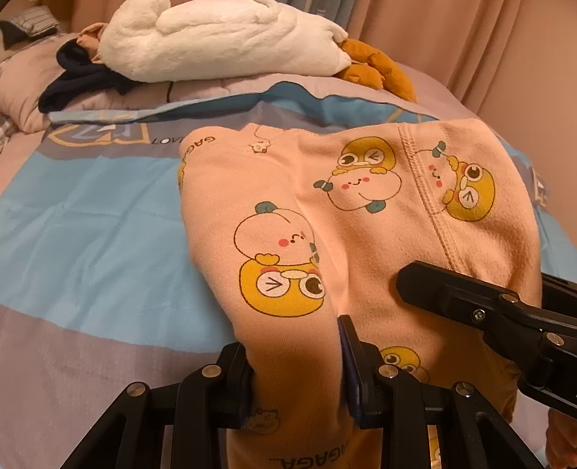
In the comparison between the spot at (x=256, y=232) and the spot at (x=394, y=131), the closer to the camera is the spot at (x=256, y=232).
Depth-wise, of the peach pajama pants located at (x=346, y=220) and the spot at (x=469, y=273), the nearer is the spot at (x=469, y=273).
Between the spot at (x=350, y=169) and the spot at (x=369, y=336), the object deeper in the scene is the spot at (x=350, y=169).
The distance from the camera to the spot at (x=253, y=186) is 114 mm.
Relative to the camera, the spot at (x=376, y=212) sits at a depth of 117 mm.
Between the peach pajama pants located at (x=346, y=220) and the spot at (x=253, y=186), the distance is 47 mm.
